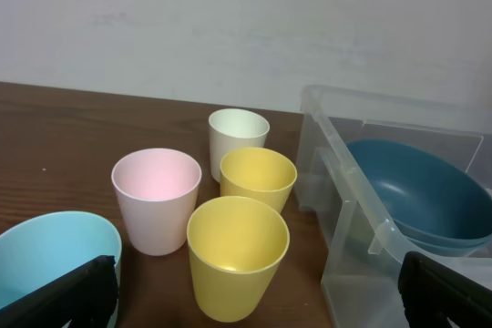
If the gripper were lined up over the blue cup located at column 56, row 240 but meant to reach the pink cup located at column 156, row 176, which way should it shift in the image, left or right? right
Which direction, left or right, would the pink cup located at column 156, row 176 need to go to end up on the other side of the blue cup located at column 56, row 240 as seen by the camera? left
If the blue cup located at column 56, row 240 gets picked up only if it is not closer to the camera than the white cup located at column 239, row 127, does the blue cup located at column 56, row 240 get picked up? no
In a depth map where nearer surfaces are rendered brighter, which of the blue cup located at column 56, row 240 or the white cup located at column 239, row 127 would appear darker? the white cup
